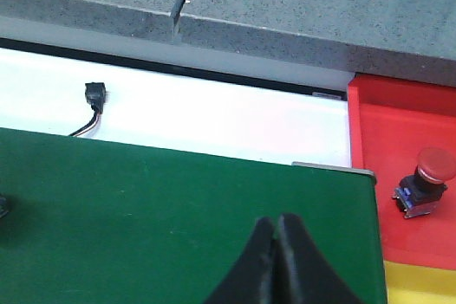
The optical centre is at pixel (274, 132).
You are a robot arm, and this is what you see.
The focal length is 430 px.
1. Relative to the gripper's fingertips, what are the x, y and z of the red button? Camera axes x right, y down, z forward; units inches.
5.8, 0.0, 11.1
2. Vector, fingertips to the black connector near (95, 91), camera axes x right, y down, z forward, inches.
-8.2, -3.1, 14.8
